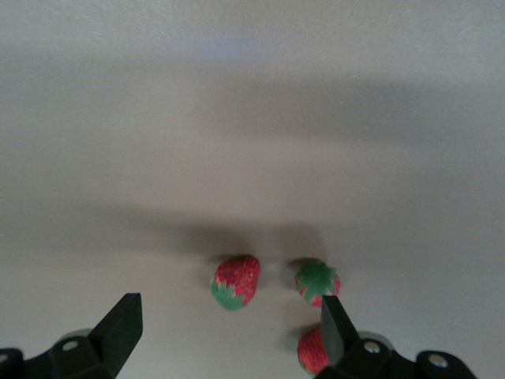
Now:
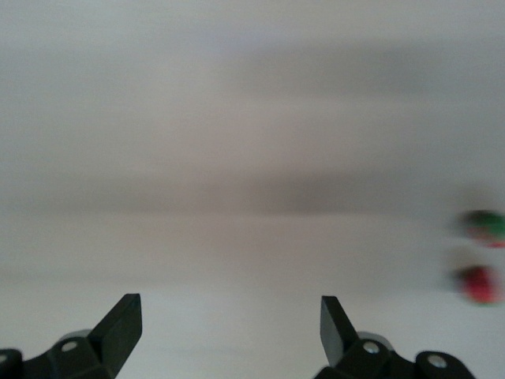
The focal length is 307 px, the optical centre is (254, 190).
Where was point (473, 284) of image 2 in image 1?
[305, 351]
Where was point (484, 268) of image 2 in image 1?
hidden
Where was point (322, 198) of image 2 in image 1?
[104, 238]
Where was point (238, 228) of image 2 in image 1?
[4, 271]
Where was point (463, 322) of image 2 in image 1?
out of view
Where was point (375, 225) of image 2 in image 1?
[181, 275]
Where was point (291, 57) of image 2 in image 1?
[16, 51]
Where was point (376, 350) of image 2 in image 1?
on the gripper
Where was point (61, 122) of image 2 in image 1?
out of view
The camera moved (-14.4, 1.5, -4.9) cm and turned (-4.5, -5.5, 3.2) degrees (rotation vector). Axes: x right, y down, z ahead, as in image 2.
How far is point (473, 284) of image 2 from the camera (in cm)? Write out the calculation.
Same point in image 1: (305, 351)
Lens distortion: small
Without the rotation = (305, 351) rotated by (4.5, 5.5, -3.2) degrees = (342, 321)
Parallax in x = 342 - 473 = -131 px
Pixels from centre = 342 - 254 = 88 px
Depth = (focal length × move right - pixels from centre × move ahead) / parallax = (307 × (-14.4) - 88 × (-4.9)) / (-131) = (-4420.8 - (-431.2)) / (-131) = -3989.6 / (-131) = 30.5 cm
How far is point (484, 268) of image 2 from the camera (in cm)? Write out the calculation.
Same point in image 1: hidden, so can't triangulate
Estimated depth ≈ 30.4 cm
